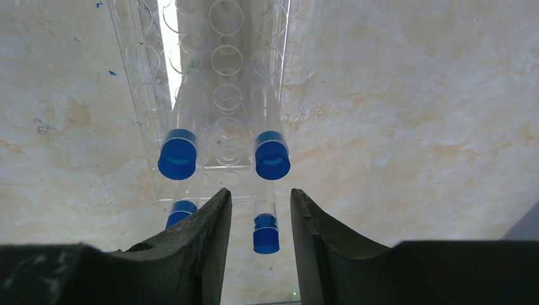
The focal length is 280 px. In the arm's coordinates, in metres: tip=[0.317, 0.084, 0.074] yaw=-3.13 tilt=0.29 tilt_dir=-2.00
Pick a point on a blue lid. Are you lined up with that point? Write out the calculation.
Blue lid: at (177, 163)
Going straight down, the gripper lands at: (262, 192)
Gap right in the image ≈ -0.033 m
Gap up in the image ≈ 0.044 m
Image right, in the arm's axes = (cos(yaw), sin(yaw)) = (cos(-3.13), sin(-3.13)) = (-1.000, -0.012)
Image up, in the arm's axes = (-sin(yaw), cos(yaw)) = (0.012, -1.000)
Move = gap right × image right + gap up × image up = -0.033 × (-1.000, -0.012) + 0.044 × (0.012, -1.000) = (0.034, -0.044) m
Target = tip + move = (0.317, 0.084) + (0.034, -0.044) = (0.351, 0.040) m
Length of the move = √(0.034² + (-0.044)²) = 0.056 m
Lined up (within 0.02 m)? 0.056 ≥ 0.02, so no
